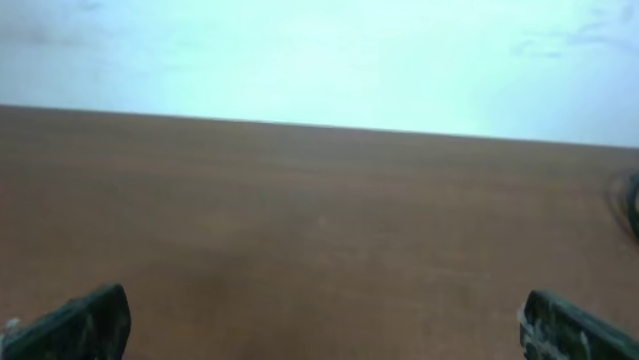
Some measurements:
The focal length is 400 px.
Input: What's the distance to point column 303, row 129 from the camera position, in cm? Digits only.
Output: 58.2
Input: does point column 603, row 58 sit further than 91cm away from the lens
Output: No
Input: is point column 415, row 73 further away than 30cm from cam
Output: Yes
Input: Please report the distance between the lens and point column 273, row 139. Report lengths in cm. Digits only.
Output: 56.5
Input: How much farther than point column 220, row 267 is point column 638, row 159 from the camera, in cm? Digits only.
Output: 8.2
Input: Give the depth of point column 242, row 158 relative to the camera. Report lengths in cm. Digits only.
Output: 53.2
